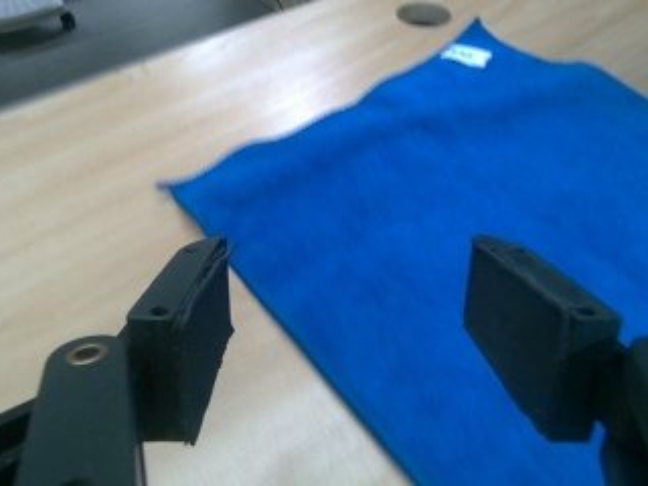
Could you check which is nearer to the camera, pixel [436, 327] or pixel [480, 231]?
pixel [436, 327]
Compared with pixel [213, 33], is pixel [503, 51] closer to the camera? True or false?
true
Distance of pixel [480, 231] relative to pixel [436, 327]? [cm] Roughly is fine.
6cm
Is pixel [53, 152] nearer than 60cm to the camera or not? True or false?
true
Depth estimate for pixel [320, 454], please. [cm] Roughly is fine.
17cm
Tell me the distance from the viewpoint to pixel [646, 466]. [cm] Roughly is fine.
6cm
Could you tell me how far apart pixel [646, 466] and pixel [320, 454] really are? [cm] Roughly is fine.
13cm
